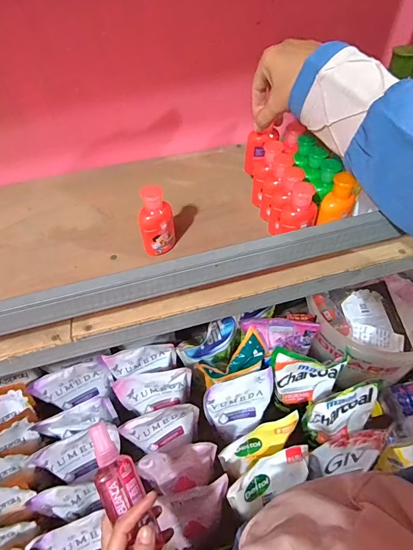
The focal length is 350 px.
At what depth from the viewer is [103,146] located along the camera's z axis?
549mm

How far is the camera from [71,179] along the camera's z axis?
1.801 ft

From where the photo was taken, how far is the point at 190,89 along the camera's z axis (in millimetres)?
524

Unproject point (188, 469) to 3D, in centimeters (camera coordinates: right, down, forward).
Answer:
(-2.9, 31.8, 57.7)

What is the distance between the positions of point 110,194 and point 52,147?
0.384 feet

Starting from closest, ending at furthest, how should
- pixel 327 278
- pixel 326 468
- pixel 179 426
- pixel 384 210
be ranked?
pixel 384 210 < pixel 327 278 < pixel 326 468 < pixel 179 426

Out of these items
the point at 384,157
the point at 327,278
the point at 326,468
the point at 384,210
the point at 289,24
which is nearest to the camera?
the point at 384,157

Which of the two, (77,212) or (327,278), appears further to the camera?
(77,212)

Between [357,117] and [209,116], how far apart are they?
11.36 inches

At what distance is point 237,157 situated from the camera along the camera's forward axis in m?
0.57

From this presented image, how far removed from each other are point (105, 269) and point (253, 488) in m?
0.39

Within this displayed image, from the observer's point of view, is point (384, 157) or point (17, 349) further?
point (17, 349)

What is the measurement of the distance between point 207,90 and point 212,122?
0.05m

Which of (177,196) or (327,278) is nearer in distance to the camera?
(327,278)

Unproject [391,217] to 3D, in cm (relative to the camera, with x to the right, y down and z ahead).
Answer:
(18.1, -5.6, 34.7)

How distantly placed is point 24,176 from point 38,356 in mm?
309

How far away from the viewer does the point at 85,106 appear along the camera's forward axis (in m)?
0.51

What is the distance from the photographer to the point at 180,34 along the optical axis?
18.55 inches

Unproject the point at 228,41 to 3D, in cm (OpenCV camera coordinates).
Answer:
(3.1, -31.9, 48.5)

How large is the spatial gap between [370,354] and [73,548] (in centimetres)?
53.7

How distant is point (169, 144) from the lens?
57.4 cm

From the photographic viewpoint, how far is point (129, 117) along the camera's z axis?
53.2cm

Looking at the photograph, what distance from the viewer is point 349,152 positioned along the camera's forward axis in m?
0.34
